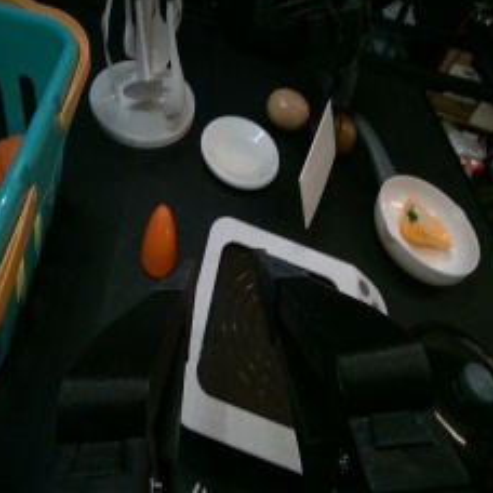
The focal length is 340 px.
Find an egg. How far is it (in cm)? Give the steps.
Pixel: (288, 109)
Edge pixels: (267, 110), (308, 110)
Span in pixels = 308 - 267 = 41 px
True span ≈ 5.4 cm
Depth = focal length · true span / span in pixels = 340 · 5.4 / 41 = 44.8 cm
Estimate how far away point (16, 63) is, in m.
0.287
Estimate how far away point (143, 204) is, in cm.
34.7
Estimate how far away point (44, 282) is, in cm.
28.3
